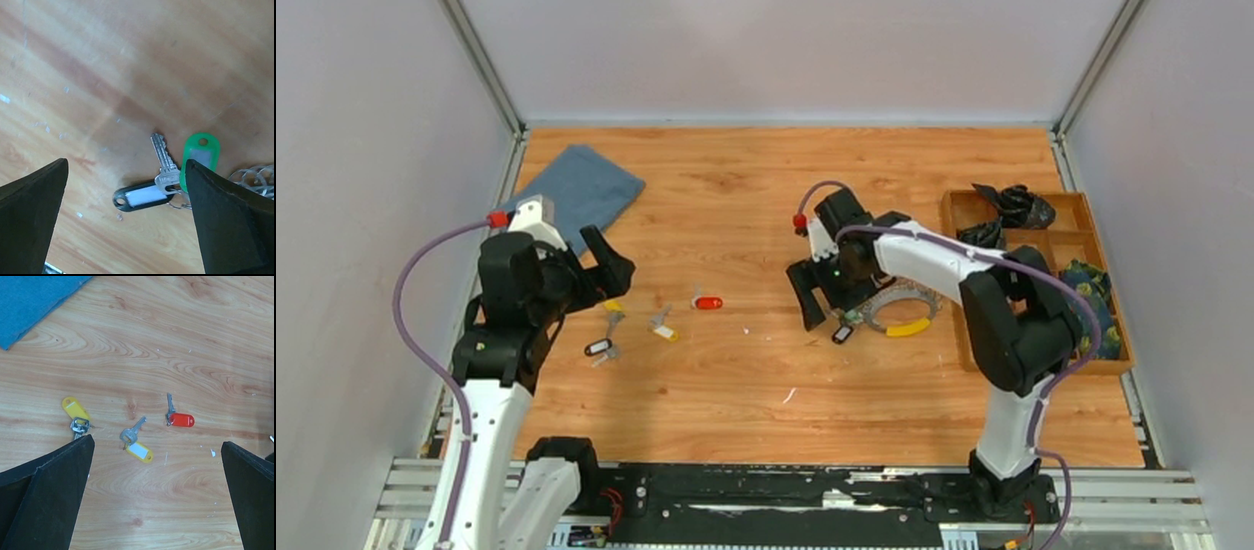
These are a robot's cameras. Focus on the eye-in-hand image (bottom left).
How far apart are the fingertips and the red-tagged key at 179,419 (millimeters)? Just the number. 234
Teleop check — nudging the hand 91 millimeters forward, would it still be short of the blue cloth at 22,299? Yes
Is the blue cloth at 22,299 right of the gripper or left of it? left
